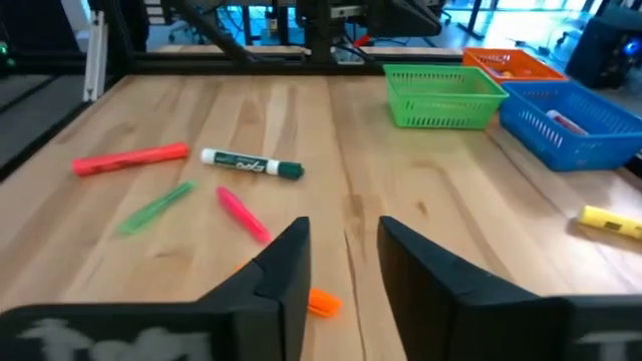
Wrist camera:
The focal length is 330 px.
Operator: What is the current distance between the fingertips and the teal marker @ (259, 164)? (in centimeters)
Robot: About 26.6 centimetres.
Operator: Would moving the gripper 50 centimetres in its pointing direction leave it still before the blue bin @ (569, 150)? Reply YES or NO.
Robot: NO.
Operator: How far is the yellow marker @ (594, 217) from the end effector fingertips? (in centimeters)
Robot: About 32.1 centimetres.
Operator: teleop check: sideways distance from claw to the blue bin? (in centimeters)
Robot: Right: 27.0 centimetres.
